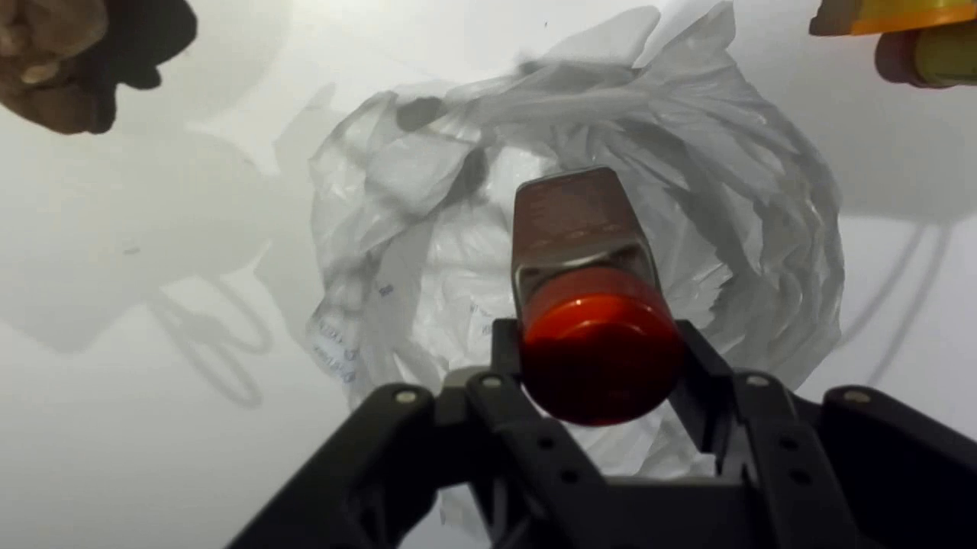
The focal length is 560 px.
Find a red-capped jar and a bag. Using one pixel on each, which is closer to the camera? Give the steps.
Red-capped jar: at (601, 340), depth ≈ 15.1 cm
Bag: at (422, 165), depth ≈ 24.7 cm
Comparison: 15.1 < 24.7
Closer to the camera: red-capped jar
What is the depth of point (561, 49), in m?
0.32
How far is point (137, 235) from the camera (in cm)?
35.2
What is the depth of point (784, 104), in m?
0.33
